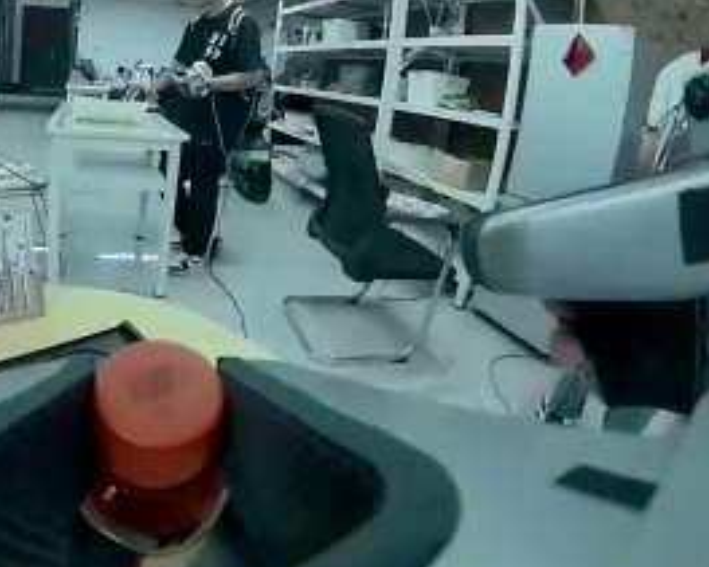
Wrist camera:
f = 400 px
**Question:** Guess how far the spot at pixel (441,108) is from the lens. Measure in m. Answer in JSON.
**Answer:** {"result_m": 2.443}

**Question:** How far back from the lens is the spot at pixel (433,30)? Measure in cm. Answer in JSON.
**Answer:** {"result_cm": 244.1}

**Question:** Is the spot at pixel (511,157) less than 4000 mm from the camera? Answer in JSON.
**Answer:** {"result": true}

